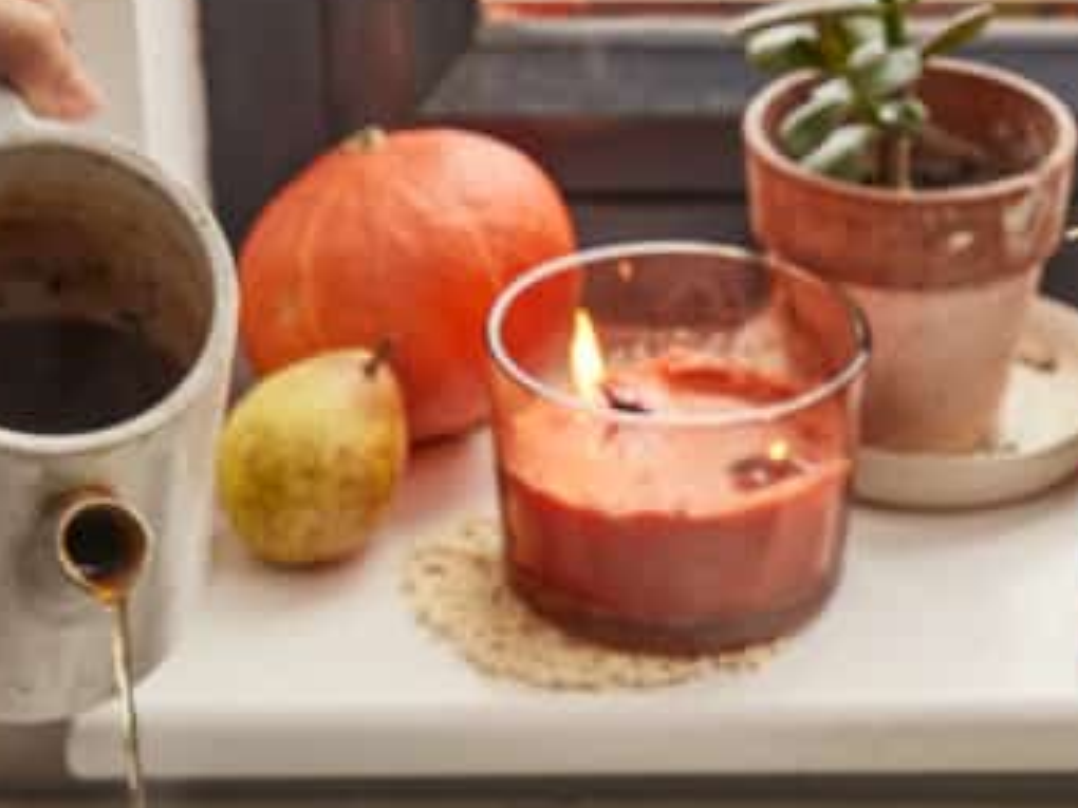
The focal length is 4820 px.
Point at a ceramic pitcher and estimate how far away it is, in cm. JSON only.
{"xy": [36, 483], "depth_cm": 113.8}
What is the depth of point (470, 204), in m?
1.43
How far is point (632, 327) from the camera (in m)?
1.42
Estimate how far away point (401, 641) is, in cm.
139.6
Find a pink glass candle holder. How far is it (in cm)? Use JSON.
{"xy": [673, 442], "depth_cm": 135.6}
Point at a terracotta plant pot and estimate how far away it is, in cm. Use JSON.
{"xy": [927, 248], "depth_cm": 139.6}
